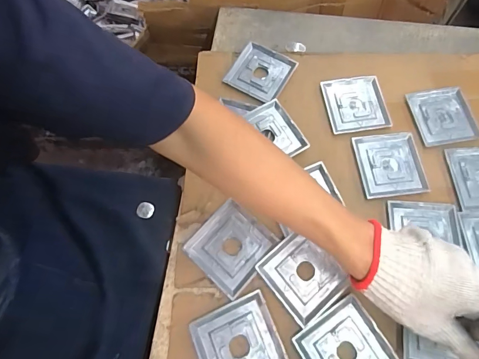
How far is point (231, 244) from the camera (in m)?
0.46
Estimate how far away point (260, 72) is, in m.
0.58
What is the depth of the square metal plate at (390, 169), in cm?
51.3
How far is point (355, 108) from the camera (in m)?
0.55
